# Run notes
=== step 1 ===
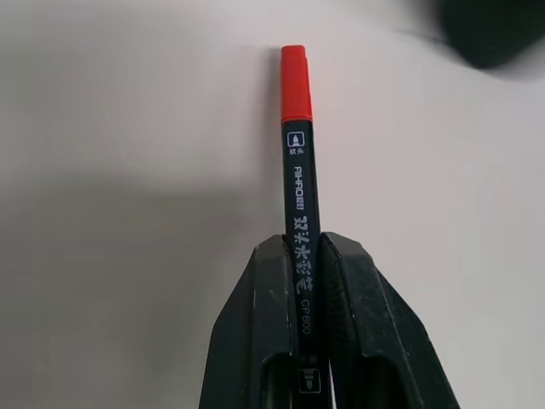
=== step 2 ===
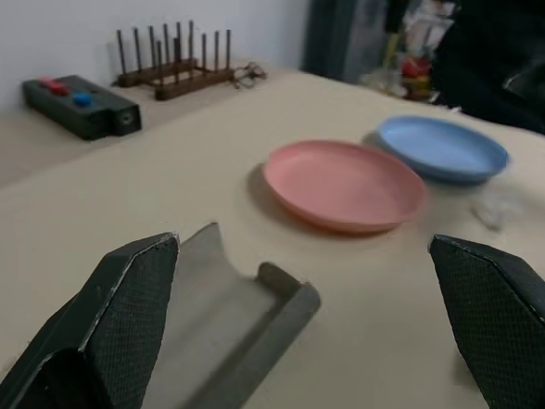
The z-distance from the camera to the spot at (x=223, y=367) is 235 mm.
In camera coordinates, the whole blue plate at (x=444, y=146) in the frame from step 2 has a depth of 584 mm.
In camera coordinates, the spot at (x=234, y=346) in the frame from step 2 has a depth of 249 mm.
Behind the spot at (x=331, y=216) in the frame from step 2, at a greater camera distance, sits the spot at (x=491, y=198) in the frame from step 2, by 71 mm.
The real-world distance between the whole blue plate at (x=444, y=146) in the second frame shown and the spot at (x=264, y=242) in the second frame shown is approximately 393 mm.
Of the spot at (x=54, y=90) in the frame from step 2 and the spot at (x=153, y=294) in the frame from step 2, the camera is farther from the spot at (x=54, y=90) in the frame from step 2.
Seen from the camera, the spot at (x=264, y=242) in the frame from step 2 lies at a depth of 345 mm.
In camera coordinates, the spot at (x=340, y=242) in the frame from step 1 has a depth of 85 mm.
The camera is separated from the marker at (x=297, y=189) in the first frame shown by 95 mm.
